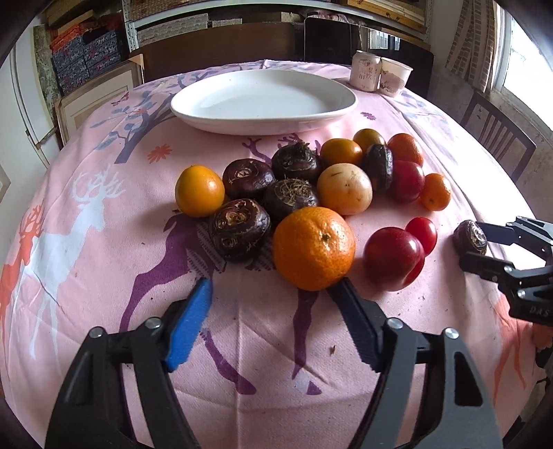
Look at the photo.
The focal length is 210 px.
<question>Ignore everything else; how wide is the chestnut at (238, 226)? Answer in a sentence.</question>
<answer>The real-world width of the chestnut at (238, 226) is close to 3.9 centimeters.</answer>
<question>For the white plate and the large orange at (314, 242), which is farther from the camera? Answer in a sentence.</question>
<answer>Depth comparison of the white plate and the large orange at (314, 242): the farther is the white plate.</answer>
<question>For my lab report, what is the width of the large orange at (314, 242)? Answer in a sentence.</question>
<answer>The physical width of the large orange at (314, 242) comes out to 4.4 centimeters.</answer>
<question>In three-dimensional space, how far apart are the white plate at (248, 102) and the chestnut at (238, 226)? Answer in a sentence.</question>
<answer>The distance separating the white plate at (248, 102) and the chestnut at (238, 226) is roughly 24.0 centimeters.</answer>
